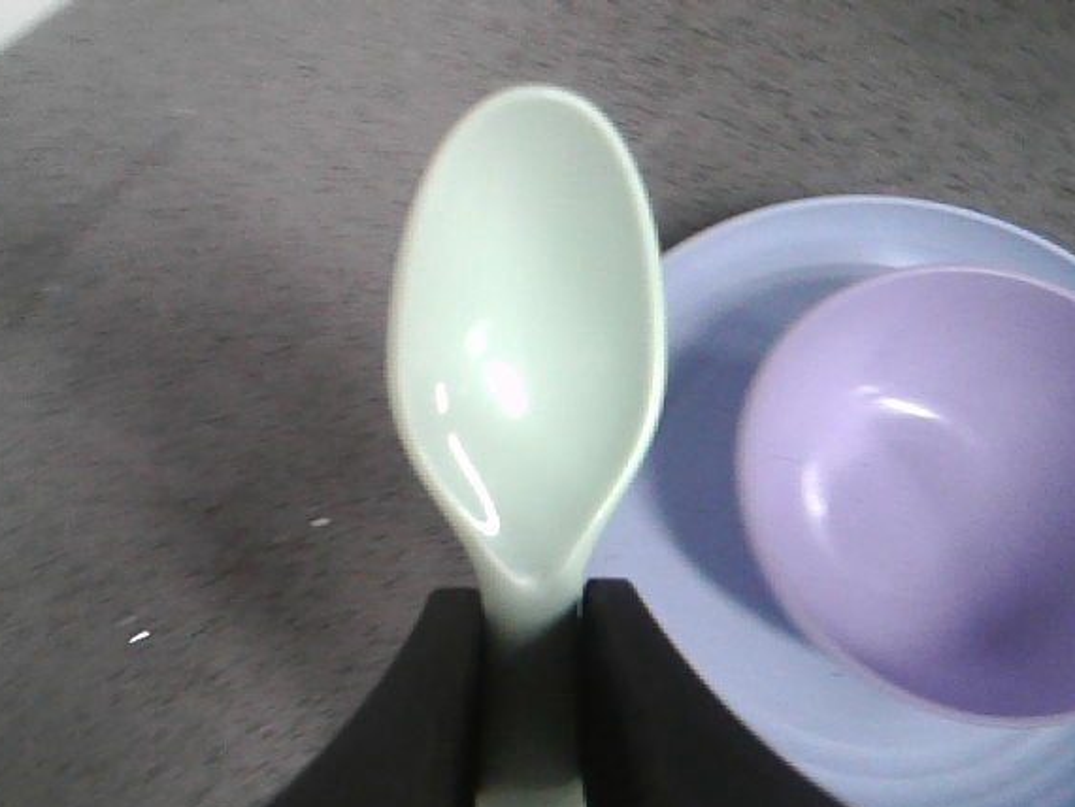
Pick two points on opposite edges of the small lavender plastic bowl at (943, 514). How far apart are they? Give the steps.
Real size ≈ 13.1 cm
Endpoints: (943, 266), (943, 711)
Size in pixels = 711 - 266 = 445 px
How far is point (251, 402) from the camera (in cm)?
34.4
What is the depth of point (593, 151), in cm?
13.6
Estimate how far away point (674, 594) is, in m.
0.30
